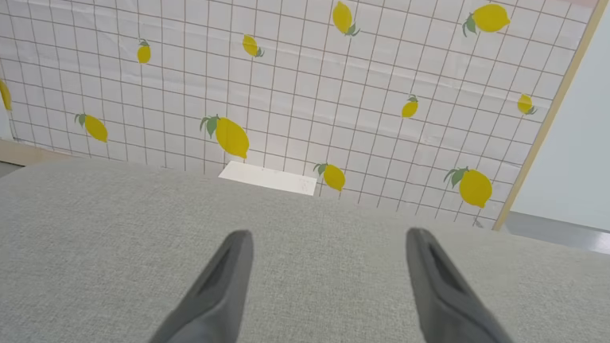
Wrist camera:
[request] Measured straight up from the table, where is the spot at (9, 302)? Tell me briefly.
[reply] Its height is 0.0 centimeters.
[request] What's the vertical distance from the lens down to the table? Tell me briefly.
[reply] It's 19.8 centimeters up.
